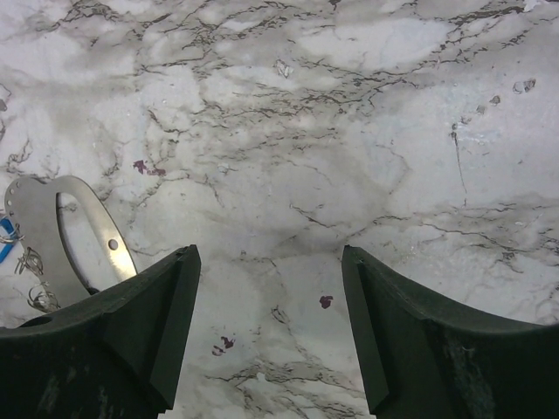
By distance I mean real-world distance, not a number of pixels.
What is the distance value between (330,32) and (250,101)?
5.8cm

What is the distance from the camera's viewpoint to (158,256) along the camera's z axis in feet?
0.790

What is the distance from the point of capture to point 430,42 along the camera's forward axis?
17.3cm

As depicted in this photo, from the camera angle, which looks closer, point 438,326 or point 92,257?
point 438,326

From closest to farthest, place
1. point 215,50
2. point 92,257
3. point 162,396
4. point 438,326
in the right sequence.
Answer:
point 438,326 → point 162,396 → point 215,50 → point 92,257

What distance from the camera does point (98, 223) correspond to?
24.8cm

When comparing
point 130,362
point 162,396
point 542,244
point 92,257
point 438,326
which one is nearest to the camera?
point 438,326

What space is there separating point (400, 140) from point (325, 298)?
0.343 feet

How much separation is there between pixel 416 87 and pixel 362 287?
11.9 cm

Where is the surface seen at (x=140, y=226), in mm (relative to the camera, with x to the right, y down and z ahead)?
(-100, 10, 240)

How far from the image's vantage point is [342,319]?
21.4cm

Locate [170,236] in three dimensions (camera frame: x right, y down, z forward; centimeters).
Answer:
(-7.7, 1.7, 23.5)

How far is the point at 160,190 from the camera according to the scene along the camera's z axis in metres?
0.230

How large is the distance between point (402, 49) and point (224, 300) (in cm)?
18.6

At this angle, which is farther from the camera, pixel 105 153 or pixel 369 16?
pixel 105 153

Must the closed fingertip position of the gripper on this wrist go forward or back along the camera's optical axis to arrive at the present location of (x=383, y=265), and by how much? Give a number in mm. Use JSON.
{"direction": "back", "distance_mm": 34}

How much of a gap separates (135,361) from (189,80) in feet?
0.565

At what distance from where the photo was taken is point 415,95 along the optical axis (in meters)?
0.179

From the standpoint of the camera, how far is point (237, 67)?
20.1cm

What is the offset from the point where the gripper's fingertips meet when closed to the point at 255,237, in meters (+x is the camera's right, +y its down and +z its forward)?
(-0.011, -0.003, 0.070)

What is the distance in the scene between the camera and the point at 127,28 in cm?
21.5

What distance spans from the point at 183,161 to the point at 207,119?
0.032 metres

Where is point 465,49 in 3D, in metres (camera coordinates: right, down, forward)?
(0.092, -0.081, 0.169)

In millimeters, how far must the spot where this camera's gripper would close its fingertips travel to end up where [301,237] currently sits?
64

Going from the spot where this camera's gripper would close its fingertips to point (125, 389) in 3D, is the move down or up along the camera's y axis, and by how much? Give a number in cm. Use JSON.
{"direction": "down", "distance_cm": 2.4}

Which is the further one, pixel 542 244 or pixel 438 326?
pixel 542 244

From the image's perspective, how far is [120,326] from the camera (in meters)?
0.080
